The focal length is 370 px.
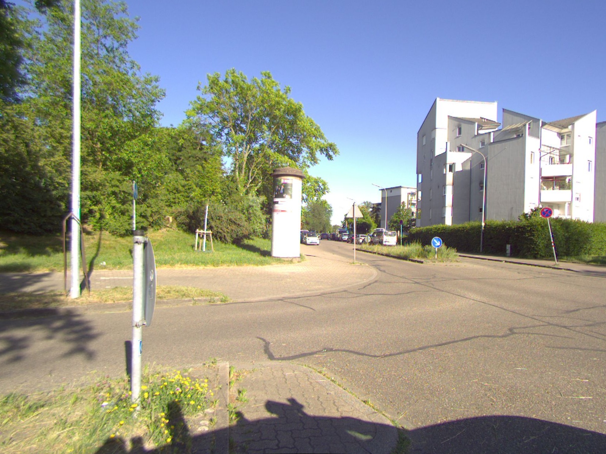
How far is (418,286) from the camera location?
35.7 ft

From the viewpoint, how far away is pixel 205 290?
8.74 meters

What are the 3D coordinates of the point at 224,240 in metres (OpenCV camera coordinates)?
(-4.76, 0.77, 22.77)

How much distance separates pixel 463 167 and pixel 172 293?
157ft

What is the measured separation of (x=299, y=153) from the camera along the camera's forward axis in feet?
103

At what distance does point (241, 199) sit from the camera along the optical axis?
26.4 meters

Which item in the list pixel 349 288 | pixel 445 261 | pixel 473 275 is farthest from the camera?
pixel 445 261

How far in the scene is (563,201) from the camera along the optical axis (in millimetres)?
41846

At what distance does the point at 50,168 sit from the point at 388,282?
1449cm

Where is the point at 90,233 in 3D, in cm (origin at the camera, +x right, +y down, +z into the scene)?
(-1030, 32, 1821)

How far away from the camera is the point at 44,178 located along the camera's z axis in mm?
16421

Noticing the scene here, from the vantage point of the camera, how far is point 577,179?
1705 inches

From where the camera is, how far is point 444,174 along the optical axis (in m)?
48.6

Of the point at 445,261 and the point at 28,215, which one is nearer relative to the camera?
the point at 28,215

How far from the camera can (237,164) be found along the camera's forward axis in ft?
110

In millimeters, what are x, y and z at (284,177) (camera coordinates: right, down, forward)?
(-828, -2164, 16861)

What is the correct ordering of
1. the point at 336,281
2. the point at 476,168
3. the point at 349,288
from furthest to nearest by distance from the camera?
the point at 476,168
the point at 336,281
the point at 349,288

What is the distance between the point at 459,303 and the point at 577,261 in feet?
56.9

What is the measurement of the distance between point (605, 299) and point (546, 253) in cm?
1927

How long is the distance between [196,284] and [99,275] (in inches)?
120

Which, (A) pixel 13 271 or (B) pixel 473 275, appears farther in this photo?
(B) pixel 473 275

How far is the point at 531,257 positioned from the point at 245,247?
17.9m

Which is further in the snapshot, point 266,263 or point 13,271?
point 266,263
